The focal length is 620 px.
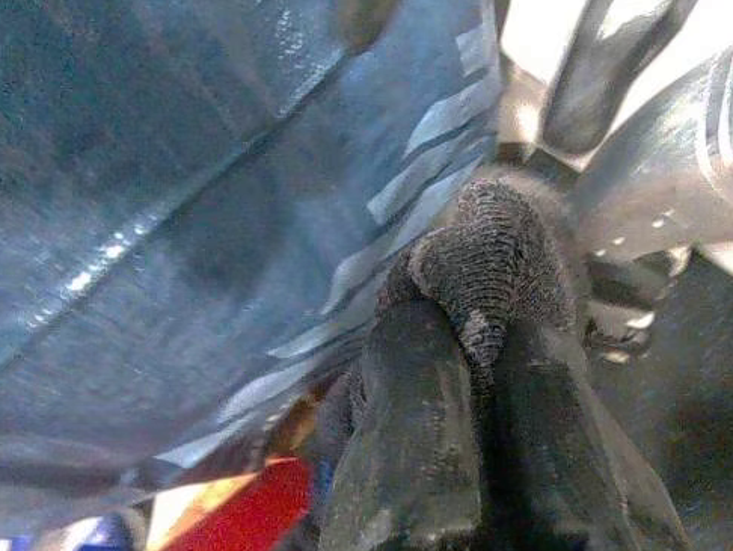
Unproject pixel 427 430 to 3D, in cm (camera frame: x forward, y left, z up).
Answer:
(6.2, -0.6, -1.6)

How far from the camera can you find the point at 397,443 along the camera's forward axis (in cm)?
6.2

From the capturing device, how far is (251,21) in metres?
0.263

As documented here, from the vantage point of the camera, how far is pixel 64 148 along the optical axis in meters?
0.226

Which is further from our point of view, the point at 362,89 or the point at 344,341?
the point at 344,341

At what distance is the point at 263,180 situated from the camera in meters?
0.323

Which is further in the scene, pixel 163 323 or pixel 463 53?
pixel 463 53

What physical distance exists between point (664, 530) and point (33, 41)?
0.216 m

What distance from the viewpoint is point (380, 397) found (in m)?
0.069

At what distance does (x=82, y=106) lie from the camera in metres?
0.223

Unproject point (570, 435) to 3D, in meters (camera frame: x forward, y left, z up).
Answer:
(0.063, -0.021, -0.017)

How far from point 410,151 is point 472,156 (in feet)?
0.350

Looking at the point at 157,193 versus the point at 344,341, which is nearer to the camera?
the point at 157,193

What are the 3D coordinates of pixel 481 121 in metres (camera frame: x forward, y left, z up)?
(0.511, -0.097, 0.129)

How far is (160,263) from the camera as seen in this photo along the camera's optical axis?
29.4 centimetres

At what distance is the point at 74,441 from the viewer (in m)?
0.339

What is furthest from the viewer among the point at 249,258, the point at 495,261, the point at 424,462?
the point at 249,258

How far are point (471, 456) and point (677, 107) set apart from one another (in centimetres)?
31.5

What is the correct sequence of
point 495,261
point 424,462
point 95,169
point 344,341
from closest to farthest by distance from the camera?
point 424,462 < point 495,261 < point 95,169 < point 344,341

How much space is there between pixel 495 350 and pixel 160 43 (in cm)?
20.4

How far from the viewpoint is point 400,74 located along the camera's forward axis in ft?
1.266

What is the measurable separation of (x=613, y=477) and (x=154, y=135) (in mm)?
234

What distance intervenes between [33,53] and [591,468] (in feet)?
0.686
